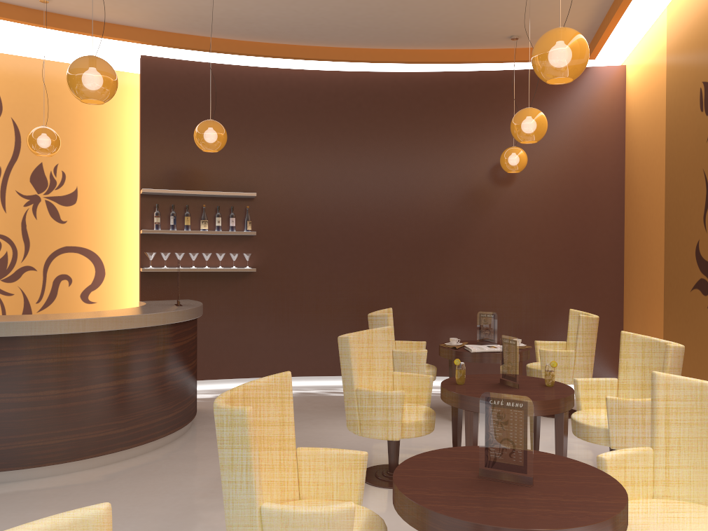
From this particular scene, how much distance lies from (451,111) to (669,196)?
9.25 ft

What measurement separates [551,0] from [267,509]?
5505 mm

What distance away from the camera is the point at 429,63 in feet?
24.2

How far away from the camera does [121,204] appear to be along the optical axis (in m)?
7.59

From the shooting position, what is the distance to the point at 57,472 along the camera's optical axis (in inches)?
171

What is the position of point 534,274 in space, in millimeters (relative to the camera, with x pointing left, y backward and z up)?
(-2158, -7422, -113)

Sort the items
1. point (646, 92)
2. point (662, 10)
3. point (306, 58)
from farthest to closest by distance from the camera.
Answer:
point (306, 58) > point (646, 92) > point (662, 10)

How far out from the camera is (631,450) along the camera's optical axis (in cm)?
281

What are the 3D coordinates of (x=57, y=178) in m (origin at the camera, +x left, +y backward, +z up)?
(3.45, -7.23, 1.01)

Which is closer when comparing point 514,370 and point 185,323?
point 514,370

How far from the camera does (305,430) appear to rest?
18.1 ft

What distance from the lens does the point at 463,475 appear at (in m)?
2.45

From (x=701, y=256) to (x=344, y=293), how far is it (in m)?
3.93

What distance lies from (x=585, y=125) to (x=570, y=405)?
4455 millimetres

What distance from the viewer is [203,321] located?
7.23 metres

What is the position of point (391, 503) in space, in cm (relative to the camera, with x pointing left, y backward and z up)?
(-24, -389, -149)

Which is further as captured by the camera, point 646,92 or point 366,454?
point 646,92

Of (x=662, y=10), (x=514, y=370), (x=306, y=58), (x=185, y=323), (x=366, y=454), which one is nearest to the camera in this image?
(x=366, y=454)

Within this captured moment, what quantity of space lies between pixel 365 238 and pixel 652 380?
491 cm

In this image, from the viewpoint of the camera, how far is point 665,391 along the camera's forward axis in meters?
2.84

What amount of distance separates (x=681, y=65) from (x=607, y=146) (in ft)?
6.45

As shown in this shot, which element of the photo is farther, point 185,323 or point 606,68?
point 606,68

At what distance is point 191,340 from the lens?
5.46 m
